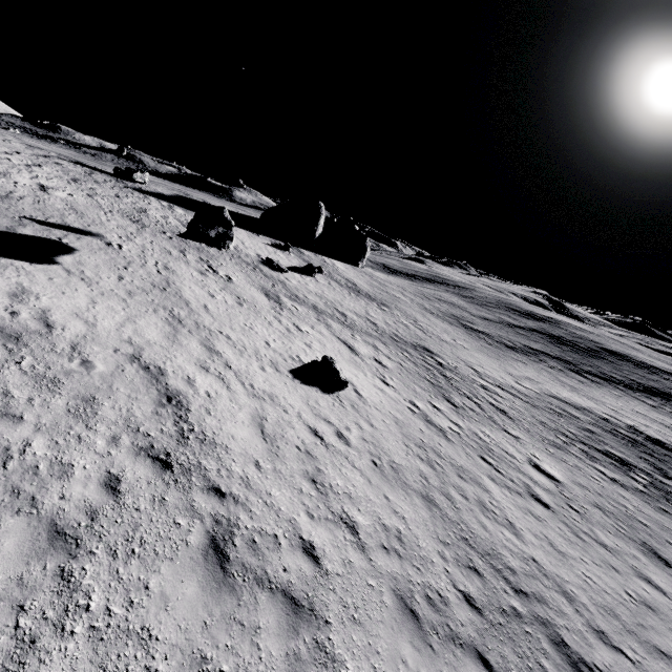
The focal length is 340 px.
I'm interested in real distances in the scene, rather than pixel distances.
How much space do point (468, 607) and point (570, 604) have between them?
386 centimetres

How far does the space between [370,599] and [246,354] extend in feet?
30.3

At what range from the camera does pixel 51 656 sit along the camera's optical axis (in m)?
4.21

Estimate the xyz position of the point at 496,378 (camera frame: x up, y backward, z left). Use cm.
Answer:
(-367, -2900, -1382)

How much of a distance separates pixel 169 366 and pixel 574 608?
13416 millimetres

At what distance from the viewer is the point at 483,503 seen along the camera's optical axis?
38.7 feet

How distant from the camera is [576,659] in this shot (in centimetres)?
775

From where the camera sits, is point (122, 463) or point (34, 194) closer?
point (122, 463)

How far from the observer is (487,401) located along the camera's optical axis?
73.9ft

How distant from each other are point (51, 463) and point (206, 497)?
9.41ft

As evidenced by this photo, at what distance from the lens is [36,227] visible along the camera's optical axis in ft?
47.9

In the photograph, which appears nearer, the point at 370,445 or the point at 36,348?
the point at 36,348

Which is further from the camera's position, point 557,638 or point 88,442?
point 557,638

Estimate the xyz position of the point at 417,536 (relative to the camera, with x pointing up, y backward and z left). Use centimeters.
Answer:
(-538, -903, -219)

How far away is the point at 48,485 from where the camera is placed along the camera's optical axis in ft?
19.2

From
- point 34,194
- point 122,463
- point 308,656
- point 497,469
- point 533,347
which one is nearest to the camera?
point 308,656

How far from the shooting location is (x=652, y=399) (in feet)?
127

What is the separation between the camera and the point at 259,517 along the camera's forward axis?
7332 millimetres

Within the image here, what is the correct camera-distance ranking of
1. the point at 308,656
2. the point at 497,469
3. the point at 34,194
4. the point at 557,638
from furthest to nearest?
the point at 34,194 → the point at 497,469 → the point at 557,638 → the point at 308,656

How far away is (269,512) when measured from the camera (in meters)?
7.54

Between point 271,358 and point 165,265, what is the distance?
8.73 m

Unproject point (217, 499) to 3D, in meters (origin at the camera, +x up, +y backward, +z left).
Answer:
(-3.52, -7.24, 2.54)

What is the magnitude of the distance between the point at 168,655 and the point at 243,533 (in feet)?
7.22
